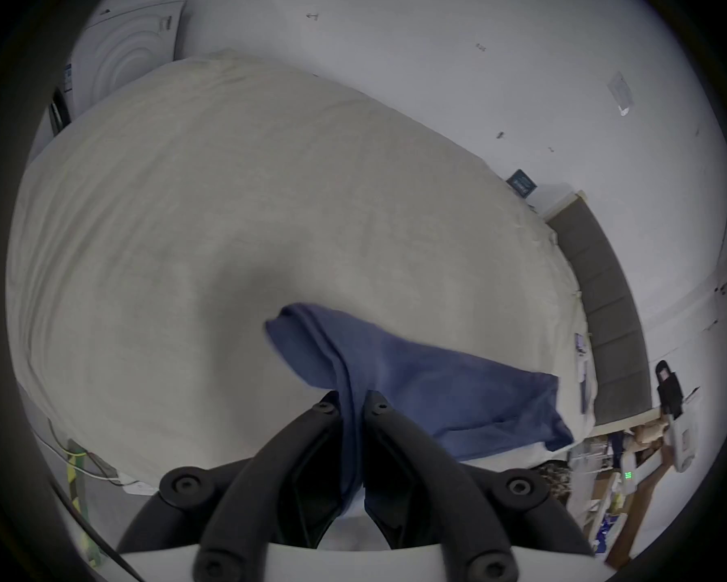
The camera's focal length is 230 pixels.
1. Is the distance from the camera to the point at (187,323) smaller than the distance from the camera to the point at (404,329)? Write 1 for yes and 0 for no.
1
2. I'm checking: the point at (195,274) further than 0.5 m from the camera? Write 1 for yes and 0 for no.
0
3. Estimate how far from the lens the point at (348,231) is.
0.331 m
